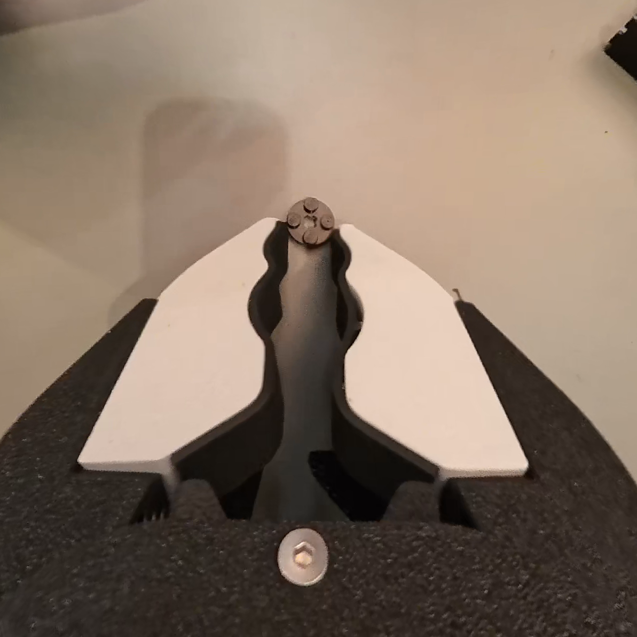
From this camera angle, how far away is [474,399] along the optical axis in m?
0.08

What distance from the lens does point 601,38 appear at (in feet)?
0.51

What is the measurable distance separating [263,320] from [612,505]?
0.07 m

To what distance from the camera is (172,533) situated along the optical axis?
0.180ft

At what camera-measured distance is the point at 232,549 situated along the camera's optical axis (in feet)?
0.18

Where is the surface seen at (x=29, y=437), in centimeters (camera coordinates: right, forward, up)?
(-4.5, 6.8, -1.7)

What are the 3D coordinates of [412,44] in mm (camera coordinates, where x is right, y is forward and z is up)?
(35, 148, 103)

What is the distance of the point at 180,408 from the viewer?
0.07 m

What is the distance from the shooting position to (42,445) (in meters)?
0.07

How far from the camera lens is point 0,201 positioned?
5.25 inches

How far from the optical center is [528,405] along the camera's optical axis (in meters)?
0.08

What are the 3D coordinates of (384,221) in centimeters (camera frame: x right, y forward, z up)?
(2.2, 14.7, 3.5)

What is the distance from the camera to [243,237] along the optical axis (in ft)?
0.37
